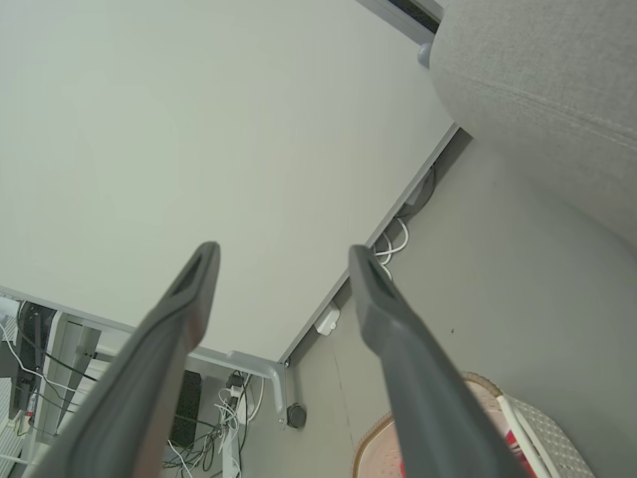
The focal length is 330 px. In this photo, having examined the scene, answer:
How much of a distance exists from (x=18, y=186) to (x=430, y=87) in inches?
35.77

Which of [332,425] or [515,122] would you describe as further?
[332,425]

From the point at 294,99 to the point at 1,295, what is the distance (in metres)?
0.913

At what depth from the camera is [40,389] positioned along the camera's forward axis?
992 millimetres

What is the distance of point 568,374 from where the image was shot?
456mm

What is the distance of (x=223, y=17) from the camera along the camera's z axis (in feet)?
1.832

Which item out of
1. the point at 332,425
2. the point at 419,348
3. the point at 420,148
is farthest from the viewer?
the point at 332,425

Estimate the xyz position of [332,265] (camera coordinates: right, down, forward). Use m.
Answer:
(0.035, 0.072, 0.895)

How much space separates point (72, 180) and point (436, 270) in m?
0.819

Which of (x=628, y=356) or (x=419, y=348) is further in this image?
(x=628, y=356)

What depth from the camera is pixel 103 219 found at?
70.9 centimetres

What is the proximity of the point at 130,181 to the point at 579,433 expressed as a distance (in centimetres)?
86.9

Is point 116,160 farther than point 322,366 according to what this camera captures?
No

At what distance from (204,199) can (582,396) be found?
734 millimetres

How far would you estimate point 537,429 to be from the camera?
1.168 ft

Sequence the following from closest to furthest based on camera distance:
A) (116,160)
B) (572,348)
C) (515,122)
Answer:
(515,122) < (572,348) < (116,160)

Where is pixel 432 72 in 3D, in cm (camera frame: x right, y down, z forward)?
(14.4, -21.2, 42.0)

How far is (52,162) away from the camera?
0.622 m

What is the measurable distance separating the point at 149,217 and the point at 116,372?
2.500 ft

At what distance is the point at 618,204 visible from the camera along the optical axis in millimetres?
216

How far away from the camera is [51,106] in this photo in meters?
0.569

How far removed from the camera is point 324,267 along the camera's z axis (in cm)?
89.3

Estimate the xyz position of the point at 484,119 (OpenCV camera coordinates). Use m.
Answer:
(0.163, -0.118, 0.331)
